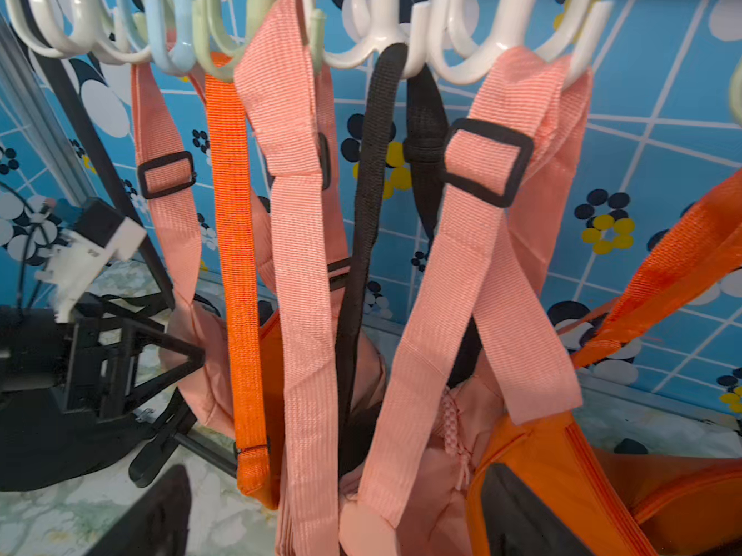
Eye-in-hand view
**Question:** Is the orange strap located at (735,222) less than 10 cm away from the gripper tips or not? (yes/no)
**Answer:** no

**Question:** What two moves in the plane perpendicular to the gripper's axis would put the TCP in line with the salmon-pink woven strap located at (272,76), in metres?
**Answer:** left 0.030 m / up 0.087 m

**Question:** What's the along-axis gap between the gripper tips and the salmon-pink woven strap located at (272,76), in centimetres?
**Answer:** around 14.6 cm

